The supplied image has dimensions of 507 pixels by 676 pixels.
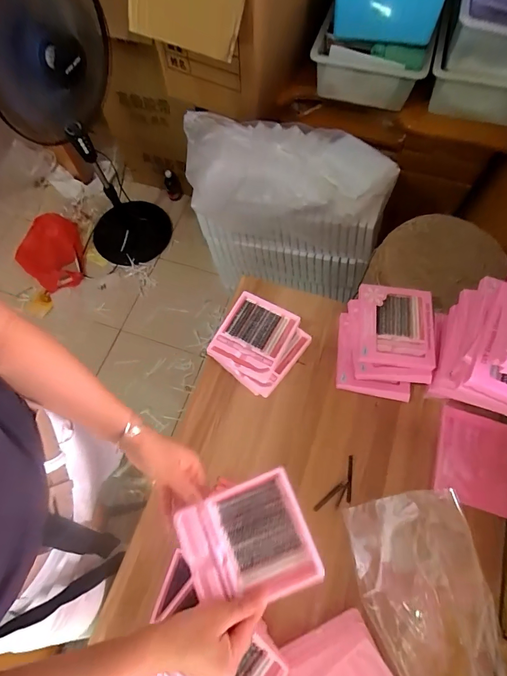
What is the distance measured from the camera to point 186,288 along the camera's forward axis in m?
1.757

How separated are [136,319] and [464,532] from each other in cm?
143.8

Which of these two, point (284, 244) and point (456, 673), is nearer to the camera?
point (456, 673)

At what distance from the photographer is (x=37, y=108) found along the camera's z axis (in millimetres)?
1194

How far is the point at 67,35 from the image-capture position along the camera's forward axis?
0.896 meters

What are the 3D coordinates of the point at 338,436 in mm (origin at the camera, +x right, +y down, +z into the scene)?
(167, 193, 714)

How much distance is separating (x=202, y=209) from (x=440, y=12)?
2.973 feet

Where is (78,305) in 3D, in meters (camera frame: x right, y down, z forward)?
(-0.801, -0.149, 1.671)

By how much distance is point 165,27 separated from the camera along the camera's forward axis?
0.861m

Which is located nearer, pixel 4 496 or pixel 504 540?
pixel 4 496

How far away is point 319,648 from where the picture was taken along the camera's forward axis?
0.549m

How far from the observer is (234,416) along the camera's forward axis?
75.3 cm

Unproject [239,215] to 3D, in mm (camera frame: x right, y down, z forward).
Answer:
(-41, -350, 1044)

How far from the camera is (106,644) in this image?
39.8 cm

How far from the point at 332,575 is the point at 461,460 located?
304 millimetres

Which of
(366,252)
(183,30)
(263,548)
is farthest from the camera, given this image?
(366,252)

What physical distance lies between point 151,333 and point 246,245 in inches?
26.65

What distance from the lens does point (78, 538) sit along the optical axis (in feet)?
1.481

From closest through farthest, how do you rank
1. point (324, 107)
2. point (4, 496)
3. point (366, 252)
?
point (4, 496) → point (366, 252) → point (324, 107)

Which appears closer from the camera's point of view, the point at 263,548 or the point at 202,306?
the point at 263,548

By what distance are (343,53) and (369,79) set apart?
0.415 ft

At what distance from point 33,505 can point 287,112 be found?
127.6 cm

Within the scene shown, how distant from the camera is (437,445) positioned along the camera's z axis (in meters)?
0.651
